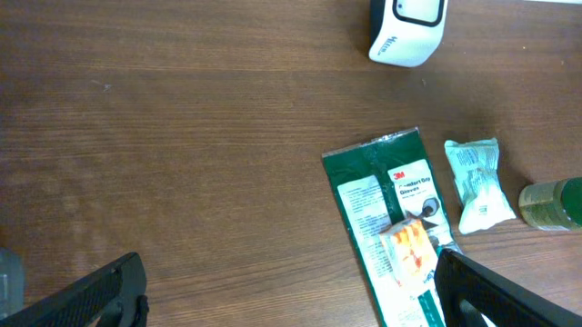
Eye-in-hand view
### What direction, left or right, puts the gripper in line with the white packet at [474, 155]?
Right

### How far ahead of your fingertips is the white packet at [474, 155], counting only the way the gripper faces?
27.9 centimeters

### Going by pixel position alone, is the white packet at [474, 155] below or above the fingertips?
Above

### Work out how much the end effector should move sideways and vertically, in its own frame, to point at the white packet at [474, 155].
23.8 centimeters to the right; 8.6 centimeters down

